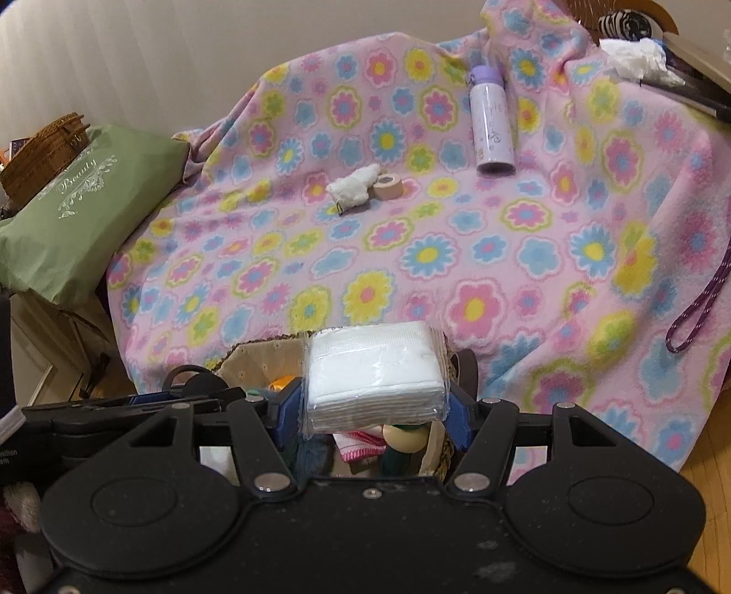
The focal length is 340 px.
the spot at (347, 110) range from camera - 53.8 cm
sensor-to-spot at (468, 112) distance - 50.5 cm
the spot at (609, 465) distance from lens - 5.3 cm
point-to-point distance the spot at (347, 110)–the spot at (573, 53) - 39.9 cm
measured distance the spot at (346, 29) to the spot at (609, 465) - 70.0 cm
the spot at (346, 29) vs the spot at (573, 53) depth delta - 13.8 cm
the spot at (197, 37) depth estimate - 49.3 cm
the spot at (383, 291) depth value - 35.6 cm
